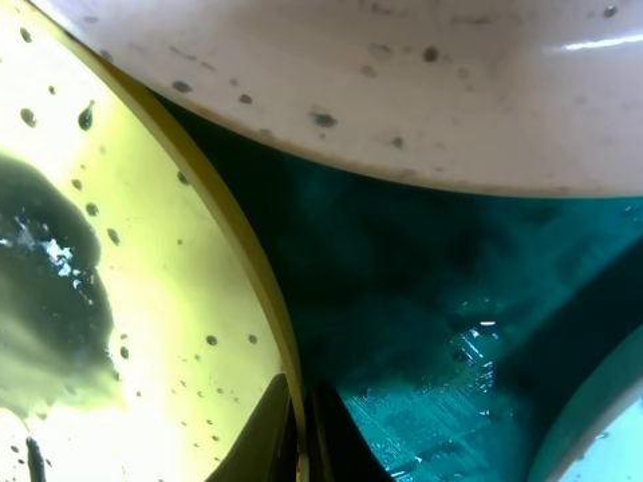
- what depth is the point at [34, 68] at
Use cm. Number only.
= 8.1
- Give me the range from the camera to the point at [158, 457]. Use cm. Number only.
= 11.9
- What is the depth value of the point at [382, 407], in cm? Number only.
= 9.6
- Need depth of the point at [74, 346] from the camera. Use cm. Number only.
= 11.1
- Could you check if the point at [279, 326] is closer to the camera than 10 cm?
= Yes.
